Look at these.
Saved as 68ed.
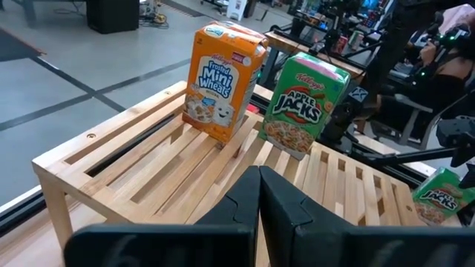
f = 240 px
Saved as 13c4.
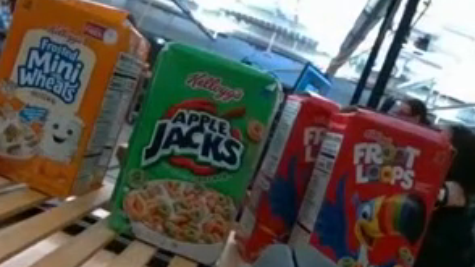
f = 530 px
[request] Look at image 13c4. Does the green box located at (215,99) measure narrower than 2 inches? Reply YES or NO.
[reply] NO
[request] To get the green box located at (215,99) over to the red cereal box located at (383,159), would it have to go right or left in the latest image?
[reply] right
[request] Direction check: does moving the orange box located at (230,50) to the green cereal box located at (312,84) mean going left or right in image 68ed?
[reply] right
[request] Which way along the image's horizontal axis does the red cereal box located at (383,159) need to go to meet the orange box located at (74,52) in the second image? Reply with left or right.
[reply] left
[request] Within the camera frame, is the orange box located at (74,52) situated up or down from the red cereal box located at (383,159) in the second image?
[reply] up
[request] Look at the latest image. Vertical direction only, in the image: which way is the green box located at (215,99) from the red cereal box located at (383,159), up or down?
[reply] up
